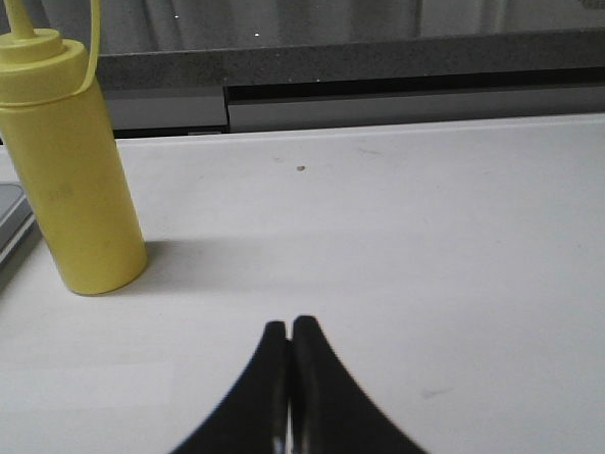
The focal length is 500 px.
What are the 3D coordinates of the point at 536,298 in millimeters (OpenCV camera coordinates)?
(153, 47, 336)

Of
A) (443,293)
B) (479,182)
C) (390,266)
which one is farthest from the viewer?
(479,182)

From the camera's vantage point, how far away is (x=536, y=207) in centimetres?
42.2

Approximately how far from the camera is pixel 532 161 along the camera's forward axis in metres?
0.484

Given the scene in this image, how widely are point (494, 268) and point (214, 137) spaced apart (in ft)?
1.110

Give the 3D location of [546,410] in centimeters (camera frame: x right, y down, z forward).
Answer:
(12.7, 9.5, 26.8)

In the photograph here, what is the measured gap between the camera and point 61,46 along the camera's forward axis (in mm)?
278

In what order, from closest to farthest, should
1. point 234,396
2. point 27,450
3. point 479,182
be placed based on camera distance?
1. point 234,396
2. point 27,450
3. point 479,182

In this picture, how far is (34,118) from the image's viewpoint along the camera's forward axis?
10.73 inches

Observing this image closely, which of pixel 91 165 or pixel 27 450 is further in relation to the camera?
pixel 91 165

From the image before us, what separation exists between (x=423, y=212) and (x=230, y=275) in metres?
0.172

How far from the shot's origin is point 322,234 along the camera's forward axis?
0.406 metres

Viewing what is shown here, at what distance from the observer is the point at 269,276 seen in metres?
0.365

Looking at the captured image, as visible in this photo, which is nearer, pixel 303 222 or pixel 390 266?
pixel 390 266

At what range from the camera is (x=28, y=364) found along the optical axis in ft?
1.007

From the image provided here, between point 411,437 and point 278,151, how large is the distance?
1.112 feet

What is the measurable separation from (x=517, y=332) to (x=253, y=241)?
0.200m

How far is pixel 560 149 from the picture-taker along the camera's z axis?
0.501m

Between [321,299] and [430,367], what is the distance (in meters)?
0.085

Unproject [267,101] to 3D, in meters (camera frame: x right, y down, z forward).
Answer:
(-0.040, -0.143, 0.569)

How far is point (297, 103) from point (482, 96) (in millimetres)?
204

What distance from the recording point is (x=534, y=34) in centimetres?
50.5

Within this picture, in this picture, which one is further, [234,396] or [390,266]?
[390,266]
